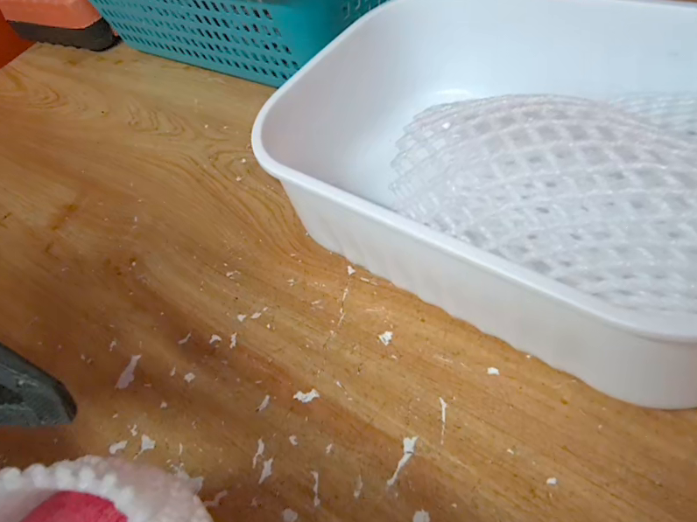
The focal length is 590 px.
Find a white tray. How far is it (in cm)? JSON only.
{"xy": [467, 39], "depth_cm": 35.5}
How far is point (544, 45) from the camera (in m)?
0.32
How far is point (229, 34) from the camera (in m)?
0.43
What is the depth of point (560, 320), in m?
0.20
